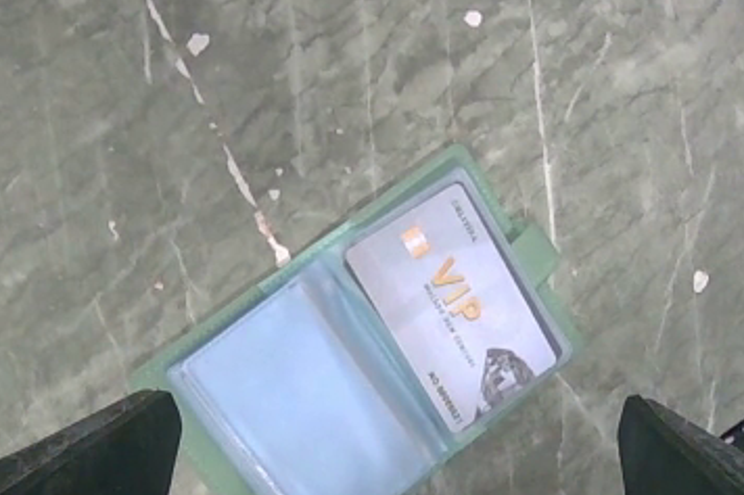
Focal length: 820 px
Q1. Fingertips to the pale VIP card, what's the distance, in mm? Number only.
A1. 174

